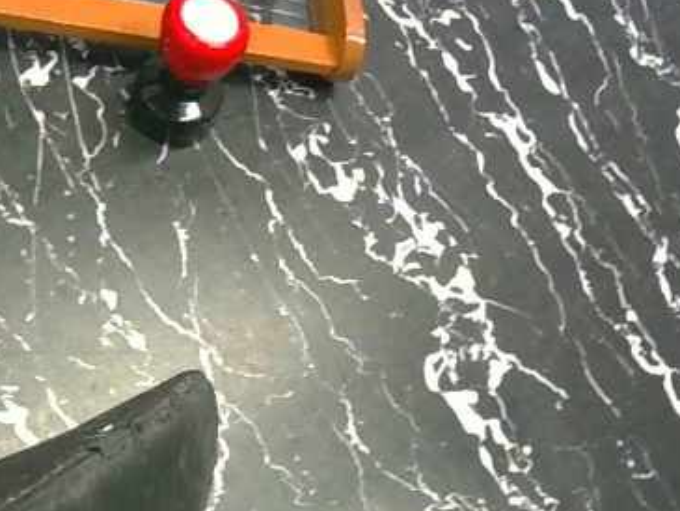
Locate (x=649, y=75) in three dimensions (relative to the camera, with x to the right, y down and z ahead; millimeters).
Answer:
(228, -133, 573)

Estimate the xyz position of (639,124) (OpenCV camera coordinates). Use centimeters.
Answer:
(21.2, -9.4, 55.0)

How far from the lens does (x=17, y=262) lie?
36.1 centimetres

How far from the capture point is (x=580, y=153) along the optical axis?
0.516m

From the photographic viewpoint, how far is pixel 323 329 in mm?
402

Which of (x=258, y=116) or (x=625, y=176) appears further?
(x=625, y=176)

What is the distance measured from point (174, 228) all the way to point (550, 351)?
0.215 metres

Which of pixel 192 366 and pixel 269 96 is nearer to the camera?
pixel 192 366

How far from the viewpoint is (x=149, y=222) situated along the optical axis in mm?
389

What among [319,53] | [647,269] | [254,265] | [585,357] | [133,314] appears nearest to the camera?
[133,314]

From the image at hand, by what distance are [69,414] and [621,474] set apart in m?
0.291

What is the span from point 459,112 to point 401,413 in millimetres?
190

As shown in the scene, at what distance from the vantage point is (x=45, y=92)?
392 mm

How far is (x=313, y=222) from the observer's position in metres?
0.422

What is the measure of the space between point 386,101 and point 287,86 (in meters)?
0.059

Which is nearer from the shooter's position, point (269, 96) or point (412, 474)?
point (412, 474)

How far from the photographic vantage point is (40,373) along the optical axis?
34.7 cm

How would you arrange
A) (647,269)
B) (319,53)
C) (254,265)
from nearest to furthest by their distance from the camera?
(254,265)
(319,53)
(647,269)

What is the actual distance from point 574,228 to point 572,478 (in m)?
0.155

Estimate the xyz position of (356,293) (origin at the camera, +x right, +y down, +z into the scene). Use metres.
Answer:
(0.010, 0.020, 0.416)

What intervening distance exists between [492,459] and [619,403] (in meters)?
0.098

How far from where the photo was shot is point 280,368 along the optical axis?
1.267ft

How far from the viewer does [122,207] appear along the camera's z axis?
1.267 feet
